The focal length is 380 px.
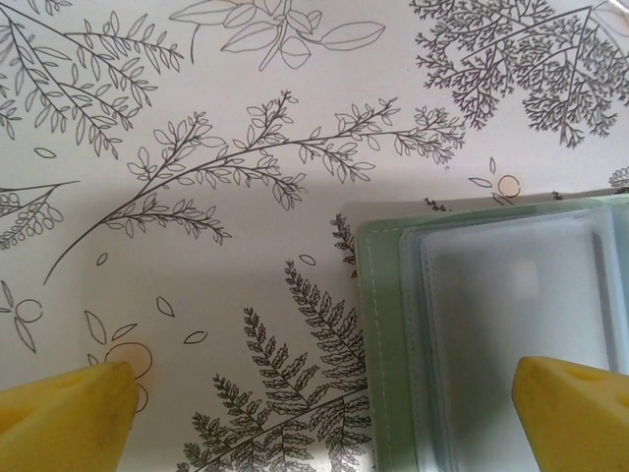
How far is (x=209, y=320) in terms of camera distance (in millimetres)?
110

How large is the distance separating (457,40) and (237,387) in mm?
126

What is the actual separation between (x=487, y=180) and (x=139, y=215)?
106 mm

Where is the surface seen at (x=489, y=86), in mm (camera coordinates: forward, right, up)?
(122, 55, 48)

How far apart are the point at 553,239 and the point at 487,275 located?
23 mm

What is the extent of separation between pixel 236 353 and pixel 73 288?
49 mm

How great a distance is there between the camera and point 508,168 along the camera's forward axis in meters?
0.121

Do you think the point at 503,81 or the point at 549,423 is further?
the point at 503,81

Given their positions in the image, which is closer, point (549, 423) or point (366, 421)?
point (549, 423)

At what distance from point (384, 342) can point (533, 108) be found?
0.292 feet

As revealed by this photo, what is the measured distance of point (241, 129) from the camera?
11.3cm

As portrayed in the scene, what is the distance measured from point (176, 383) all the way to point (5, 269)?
5.7 cm

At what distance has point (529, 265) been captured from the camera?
0.357ft

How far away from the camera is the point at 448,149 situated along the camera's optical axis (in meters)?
0.119

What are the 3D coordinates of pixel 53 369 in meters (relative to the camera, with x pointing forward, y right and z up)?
(0.105, -0.073, -0.037)

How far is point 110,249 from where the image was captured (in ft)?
0.354

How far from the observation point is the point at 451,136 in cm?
12.0

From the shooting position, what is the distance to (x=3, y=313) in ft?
0.342

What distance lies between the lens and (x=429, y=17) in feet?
0.395

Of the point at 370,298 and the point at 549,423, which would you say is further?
the point at 370,298

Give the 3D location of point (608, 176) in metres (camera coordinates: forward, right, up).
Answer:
(0.125, 0.096, 0.020)

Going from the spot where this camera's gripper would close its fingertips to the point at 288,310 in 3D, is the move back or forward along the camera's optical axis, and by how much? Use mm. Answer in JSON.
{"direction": "forward", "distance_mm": 19}

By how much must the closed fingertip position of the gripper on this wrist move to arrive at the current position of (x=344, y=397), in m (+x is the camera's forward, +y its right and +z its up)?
(0.019, 0.006, -0.013)

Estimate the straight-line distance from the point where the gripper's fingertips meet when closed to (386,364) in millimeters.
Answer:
22

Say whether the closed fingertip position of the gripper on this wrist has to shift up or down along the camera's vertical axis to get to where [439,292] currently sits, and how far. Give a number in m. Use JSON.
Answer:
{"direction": "up", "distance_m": 0.019}
